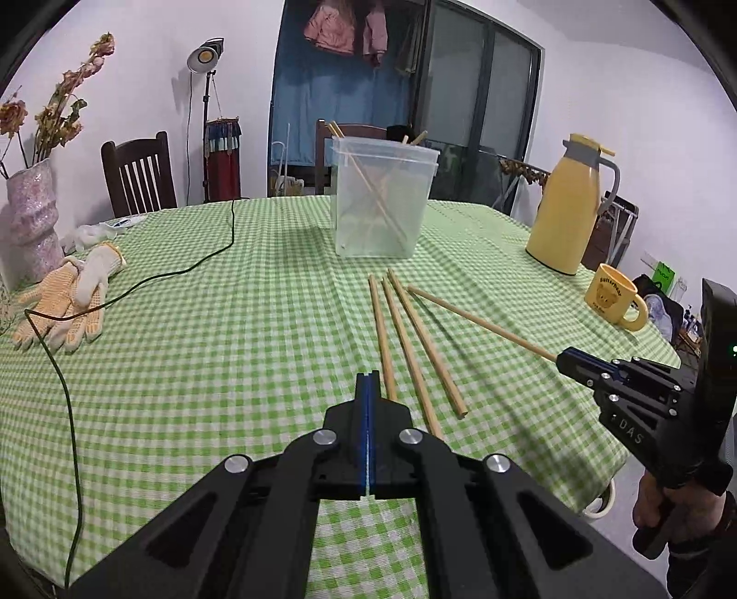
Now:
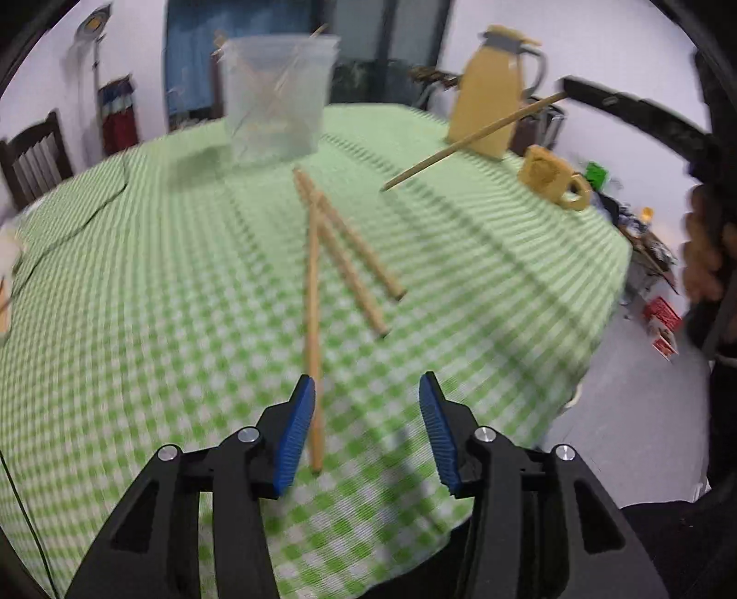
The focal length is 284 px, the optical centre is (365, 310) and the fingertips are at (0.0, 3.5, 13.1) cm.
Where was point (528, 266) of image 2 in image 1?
[573, 394]
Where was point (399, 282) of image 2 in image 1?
[464, 402]
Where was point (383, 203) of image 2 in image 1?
[462, 323]
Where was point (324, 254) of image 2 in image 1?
[406, 366]
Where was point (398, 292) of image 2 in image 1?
[462, 411]
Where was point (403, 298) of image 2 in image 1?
[465, 416]
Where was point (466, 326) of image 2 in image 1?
[509, 445]
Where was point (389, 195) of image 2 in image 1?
[469, 315]
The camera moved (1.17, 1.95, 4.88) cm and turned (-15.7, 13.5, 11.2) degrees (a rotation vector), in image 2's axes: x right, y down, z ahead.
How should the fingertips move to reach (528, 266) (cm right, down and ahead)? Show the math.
Same point in image 1: (573, 394)
Lens distortion: too large to triangulate
Depth by eye ≈ 24.1 cm
Right of the camera ≈ 15.9 cm
Down from the camera ≈ -4.3 cm
Offset = (right, down, depth) − fingertips = (15.9, -4.3, 24.1) − (0.0, 3.5, 13.1) = (15.9, -7.8, 11.0) cm
Would closing now pinch that exact spot? no
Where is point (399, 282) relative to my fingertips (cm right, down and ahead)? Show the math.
Same point in image 1: (464, 402)
Lens distortion: too large to triangulate
Depth by eye ≈ 20.0 cm
Right of the camera = (x − centre x) × depth / focal length = (399 − 365) × 20.0 / 284 = 2.4 cm
Down from the camera = (y − centre y) × depth / focal length = (282 − 310) × 20.0 / 284 = -2.0 cm
Offset = (right, down, depth) − fingertips = (2.4, -2.0, 20.0) − (0.0, 3.5, 13.1) = (2.4, -5.5, 6.9) cm
Would closing now pinch that exact spot? no
